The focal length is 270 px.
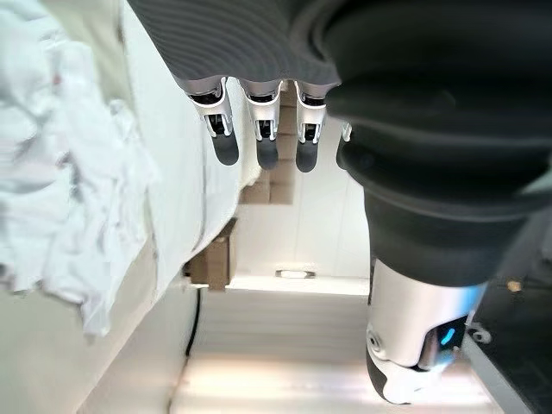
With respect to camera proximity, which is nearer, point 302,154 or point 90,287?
point 302,154

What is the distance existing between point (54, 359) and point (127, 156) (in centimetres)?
29.6

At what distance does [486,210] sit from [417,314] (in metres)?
0.029

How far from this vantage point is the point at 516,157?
0.153 feet

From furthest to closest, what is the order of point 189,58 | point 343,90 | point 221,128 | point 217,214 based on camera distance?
point 217,214
point 221,128
point 189,58
point 343,90

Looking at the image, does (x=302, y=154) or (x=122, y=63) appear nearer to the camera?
(x=302, y=154)

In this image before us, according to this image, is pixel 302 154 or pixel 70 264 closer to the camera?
pixel 302 154

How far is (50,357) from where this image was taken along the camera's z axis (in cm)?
34.1

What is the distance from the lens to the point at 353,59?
2.06 inches

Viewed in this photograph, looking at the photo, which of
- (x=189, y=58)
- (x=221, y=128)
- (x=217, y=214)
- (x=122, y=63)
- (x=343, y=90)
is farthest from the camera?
(x=217, y=214)

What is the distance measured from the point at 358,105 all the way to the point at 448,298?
4.6 cm

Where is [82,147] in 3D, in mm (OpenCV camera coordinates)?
(-244, -89, 318)

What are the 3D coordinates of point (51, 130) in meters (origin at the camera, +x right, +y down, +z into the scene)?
(-0.239, -0.093, 0.269)

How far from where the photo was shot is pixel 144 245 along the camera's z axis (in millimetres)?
544

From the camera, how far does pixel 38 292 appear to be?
31.6 cm

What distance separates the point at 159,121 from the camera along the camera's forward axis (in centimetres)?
55.9

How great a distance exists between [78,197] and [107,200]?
44 millimetres

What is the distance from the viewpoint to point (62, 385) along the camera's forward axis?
0.368m

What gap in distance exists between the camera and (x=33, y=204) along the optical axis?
11.16 inches

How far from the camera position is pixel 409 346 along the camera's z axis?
6.7cm

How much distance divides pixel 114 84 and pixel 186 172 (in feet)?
1.095

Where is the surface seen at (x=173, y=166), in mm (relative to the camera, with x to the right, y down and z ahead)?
(-274, -134, 650)
